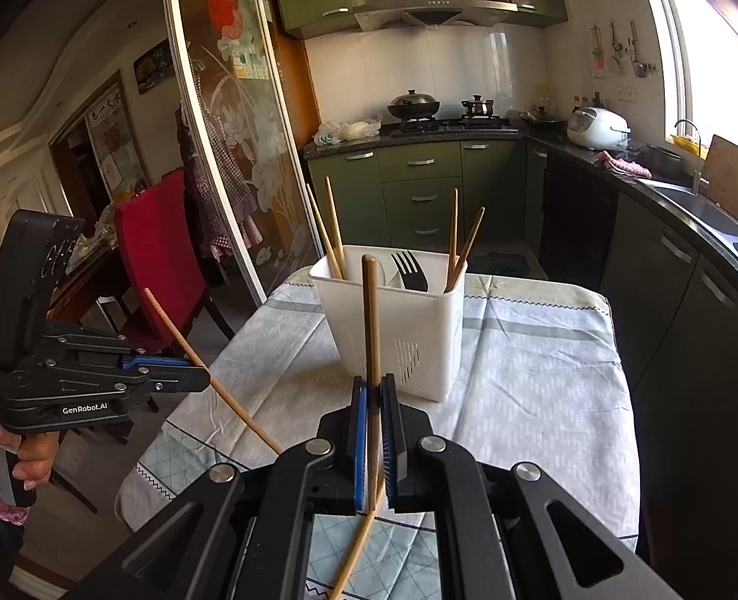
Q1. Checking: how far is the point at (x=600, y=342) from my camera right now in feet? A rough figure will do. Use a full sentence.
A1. The z-distance from the camera to the point at (x=600, y=342) is 1 ft.

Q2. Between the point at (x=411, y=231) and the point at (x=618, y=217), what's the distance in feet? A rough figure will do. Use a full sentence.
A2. The Euclidean distance from the point at (x=411, y=231) to the point at (x=618, y=217) measures 4 ft.

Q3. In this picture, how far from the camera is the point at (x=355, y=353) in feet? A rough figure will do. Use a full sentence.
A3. The z-distance from the camera to the point at (x=355, y=353) is 1 ft.

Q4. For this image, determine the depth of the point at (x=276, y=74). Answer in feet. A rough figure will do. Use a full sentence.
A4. The camera's distance to the point at (x=276, y=74) comes out to 4 ft.

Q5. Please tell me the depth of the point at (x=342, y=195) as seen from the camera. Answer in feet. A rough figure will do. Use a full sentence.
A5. From the viewpoint of this photo, the point at (x=342, y=195) is 6 ft away.

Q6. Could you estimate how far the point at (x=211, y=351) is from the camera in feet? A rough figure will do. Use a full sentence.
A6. Looking through the camera, the point at (x=211, y=351) is about 5 ft away.

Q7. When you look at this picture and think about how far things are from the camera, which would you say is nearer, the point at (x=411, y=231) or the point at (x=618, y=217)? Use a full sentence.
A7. Between the point at (x=411, y=231) and the point at (x=618, y=217), the one closer to the camera is the point at (x=618, y=217).

